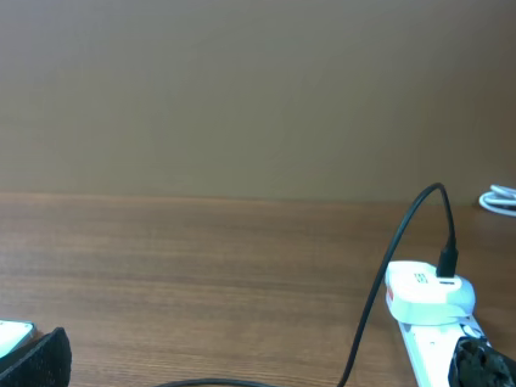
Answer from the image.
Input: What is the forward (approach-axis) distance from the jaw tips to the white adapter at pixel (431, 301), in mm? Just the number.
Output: 197
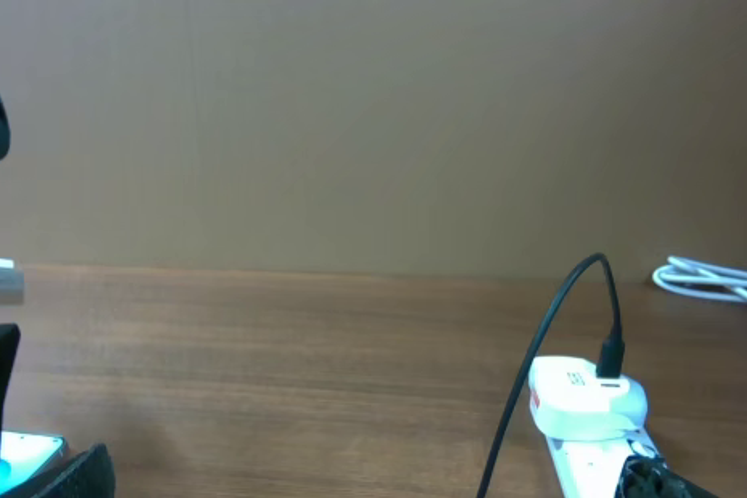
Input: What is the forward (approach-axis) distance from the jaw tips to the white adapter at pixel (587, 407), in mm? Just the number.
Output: 198
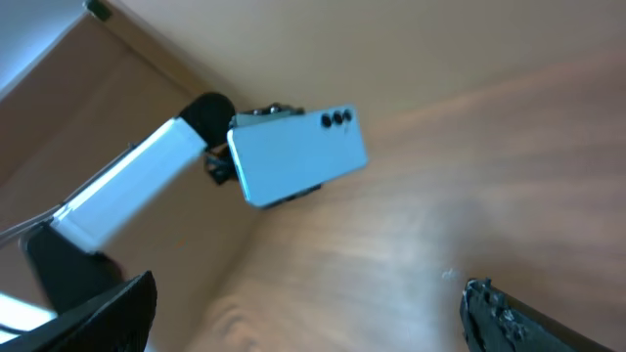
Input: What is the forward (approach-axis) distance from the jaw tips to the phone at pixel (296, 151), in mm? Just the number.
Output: 214
